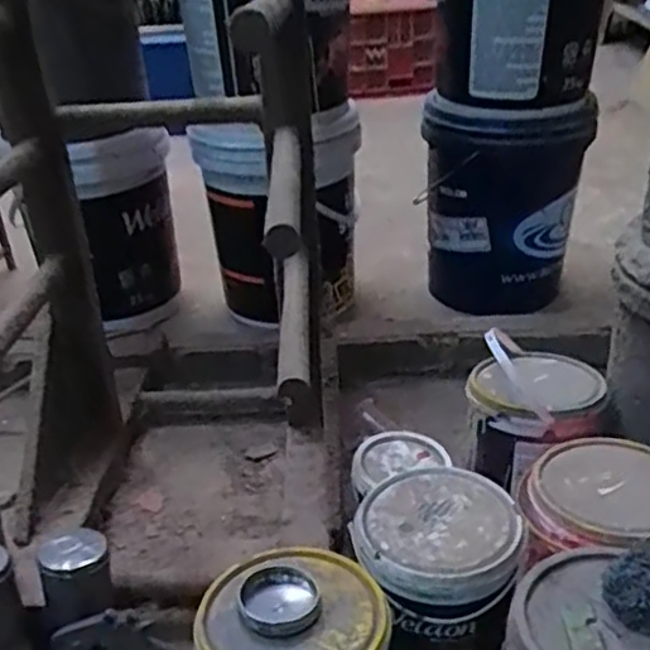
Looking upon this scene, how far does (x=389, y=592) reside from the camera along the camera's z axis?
0.780 metres

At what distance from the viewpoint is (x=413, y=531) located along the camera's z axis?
82.7 centimetres

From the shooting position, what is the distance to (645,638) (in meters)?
0.670

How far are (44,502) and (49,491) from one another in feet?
0.058

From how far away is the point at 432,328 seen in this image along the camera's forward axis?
4.889ft

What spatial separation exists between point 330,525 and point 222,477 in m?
0.297

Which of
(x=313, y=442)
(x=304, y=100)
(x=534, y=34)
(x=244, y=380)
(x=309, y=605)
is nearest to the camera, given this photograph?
(x=309, y=605)

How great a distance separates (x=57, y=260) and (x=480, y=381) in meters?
0.617

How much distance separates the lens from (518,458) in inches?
40.14

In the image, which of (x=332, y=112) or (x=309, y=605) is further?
(x=332, y=112)

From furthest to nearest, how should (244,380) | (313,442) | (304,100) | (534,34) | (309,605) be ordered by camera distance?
(244,380) → (534,34) → (313,442) → (304,100) → (309,605)

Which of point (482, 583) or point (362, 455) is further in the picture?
point (362, 455)

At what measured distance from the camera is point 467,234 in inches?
61.74

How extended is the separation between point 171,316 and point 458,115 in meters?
0.753

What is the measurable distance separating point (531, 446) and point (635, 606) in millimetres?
360

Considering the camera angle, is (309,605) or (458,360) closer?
(309,605)

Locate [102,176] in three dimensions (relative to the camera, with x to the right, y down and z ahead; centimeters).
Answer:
(-42.9, -28.2, 156.6)

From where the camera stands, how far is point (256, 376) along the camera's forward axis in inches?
58.63

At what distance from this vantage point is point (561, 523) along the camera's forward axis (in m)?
0.831

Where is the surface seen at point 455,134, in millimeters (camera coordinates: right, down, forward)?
(239, -343, 1496)

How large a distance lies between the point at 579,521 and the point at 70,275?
775mm

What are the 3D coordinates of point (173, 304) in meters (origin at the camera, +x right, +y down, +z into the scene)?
(-0.339, -0.041, 1.779)

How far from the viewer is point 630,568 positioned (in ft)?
2.245
